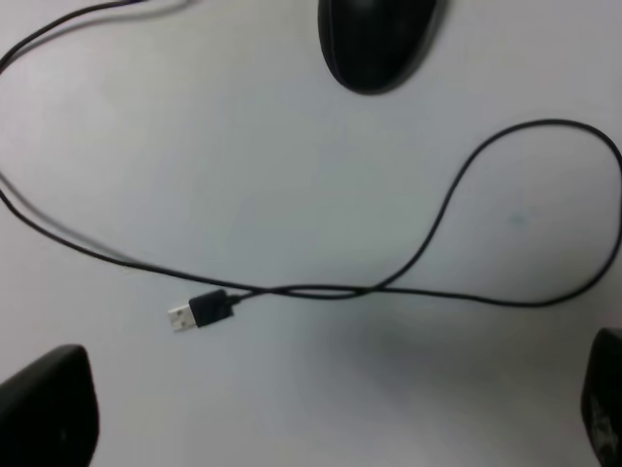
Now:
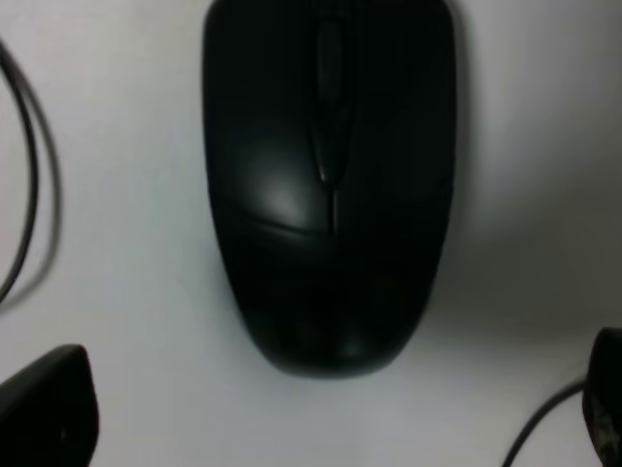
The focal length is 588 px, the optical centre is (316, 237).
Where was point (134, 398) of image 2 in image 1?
[227, 96]
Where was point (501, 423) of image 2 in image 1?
[451, 163]
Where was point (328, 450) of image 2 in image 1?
[342, 161]
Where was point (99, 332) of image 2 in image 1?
[217, 45]
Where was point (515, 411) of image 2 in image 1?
[461, 155]
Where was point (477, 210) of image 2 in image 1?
[455, 18]
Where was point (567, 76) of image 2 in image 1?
out of view
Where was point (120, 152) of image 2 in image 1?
out of view
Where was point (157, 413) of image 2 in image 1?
[239, 110]
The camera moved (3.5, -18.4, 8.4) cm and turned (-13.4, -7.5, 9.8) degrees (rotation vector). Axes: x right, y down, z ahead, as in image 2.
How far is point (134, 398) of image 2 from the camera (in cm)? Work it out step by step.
In image 1: (227, 96)
Lens distortion: small
With the camera's turn undone = (227, 96) rotated by (13.4, 7.5, -9.8) degrees = (264, -45)
Disparity in y = -45 - 398 = -443 px
Pixels from centre = -45 - 237 = -282 px
Depth = (focal length · move down - pixels from centre · move ahead) / disparity = (588 · (-18.4) - (-282) · 8.4) / (-443) = (-10819.2 - (-2368.8)) / (-443) = -8450.4 / (-443) = 19.1 cm
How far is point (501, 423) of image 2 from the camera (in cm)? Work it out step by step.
In image 1: (451, 163)
Lens distortion: small
With the camera's turn undone = (451, 163) rotated by (13.4, 7.5, -9.8) degrees = (518, -21)
Disparity in y = -21 - 423 = -444 px
Pixels from centre = -21 - 237 = -258 px
Depth = (focal length · move down - pixels from centre · move ahead) / disparity = (588 · (-18.4) - (-258) · 8.4) / (-444) = (-10819.2 - (-2167.2)) / (-444) = -8652 / (-444) = 19.5 cm
